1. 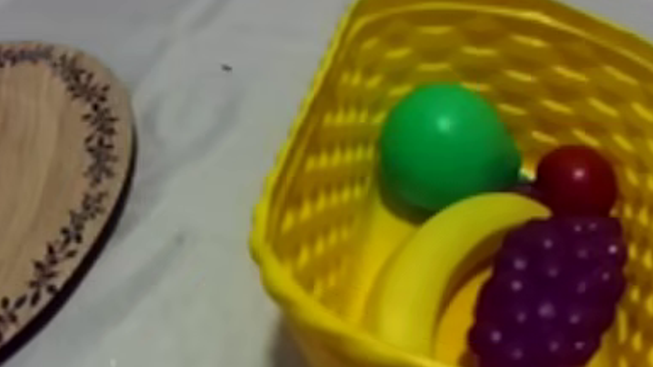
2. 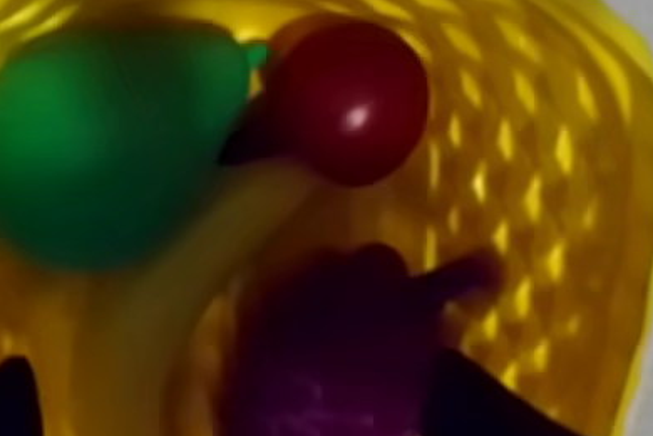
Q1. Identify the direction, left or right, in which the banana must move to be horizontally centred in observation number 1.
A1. Left

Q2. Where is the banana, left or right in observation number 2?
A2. Left

